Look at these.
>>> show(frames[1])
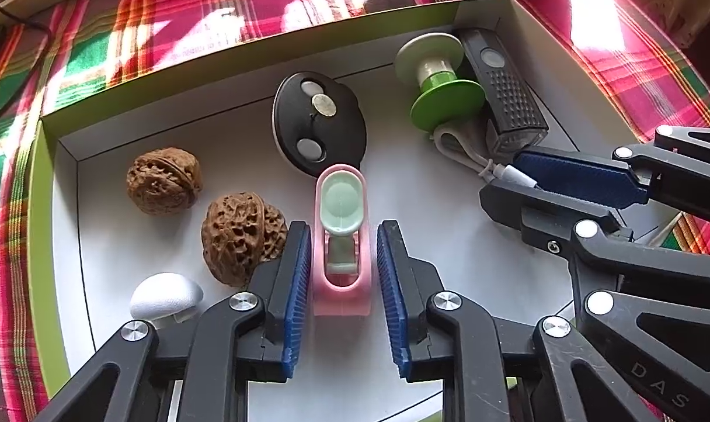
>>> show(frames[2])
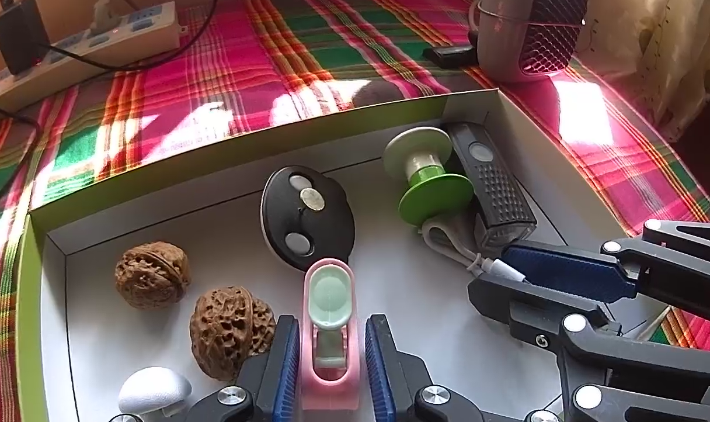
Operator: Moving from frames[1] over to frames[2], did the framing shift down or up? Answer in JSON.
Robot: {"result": "up"}
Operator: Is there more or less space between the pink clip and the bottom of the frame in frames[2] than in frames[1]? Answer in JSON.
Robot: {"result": "less"}
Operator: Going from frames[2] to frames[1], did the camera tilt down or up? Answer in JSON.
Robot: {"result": "down"}
